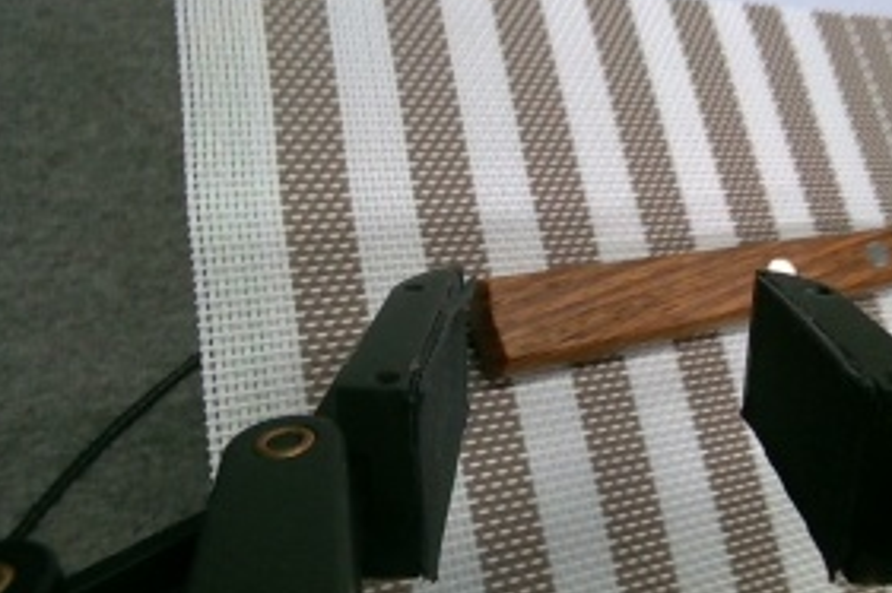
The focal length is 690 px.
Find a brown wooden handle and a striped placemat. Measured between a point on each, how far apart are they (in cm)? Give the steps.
Brown wooden handle: pixel (560, 315), depth ≈ 11.7 cm
Striped placemat: pixel (496, 125), depth ≈ 13.7 cm
Difference across the image ≈ 3.9 cm
Depth difference = 13.7 - 11.7 = 2.0 cm
Total distance = √(difference across the image² + depth difference²) = √(3.9² + 2.0²) = 4.4 cm
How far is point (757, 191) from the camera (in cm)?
15.5
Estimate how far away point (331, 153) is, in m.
0.123
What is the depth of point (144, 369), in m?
0.717
